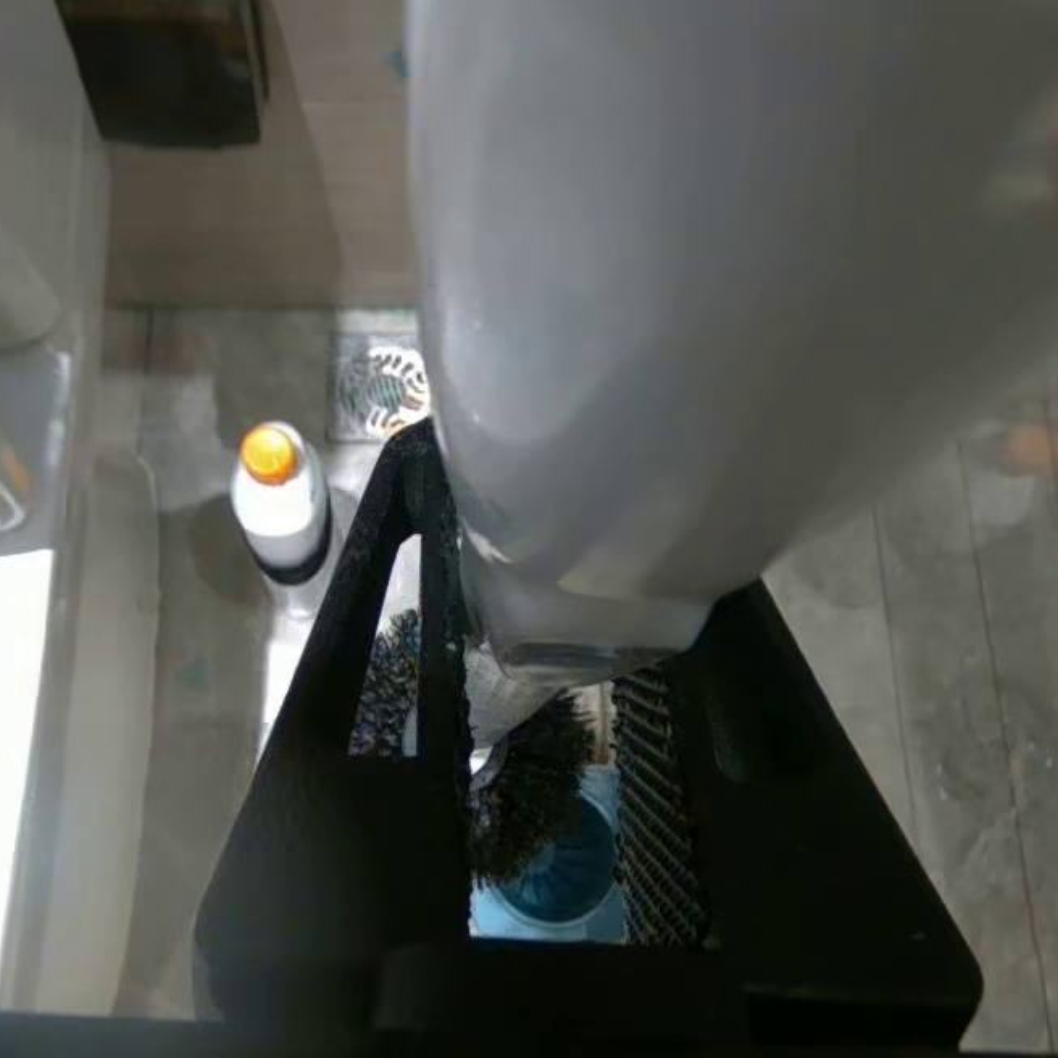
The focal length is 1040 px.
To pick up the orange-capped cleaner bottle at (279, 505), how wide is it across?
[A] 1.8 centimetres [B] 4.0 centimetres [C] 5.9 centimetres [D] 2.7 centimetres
C
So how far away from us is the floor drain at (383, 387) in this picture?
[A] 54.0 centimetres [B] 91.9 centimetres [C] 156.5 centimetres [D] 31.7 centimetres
B
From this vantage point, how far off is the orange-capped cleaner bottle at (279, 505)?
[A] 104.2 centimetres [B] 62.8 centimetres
B
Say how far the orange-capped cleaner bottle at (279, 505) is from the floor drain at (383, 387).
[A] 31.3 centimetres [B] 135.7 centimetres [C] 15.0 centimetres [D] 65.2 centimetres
A
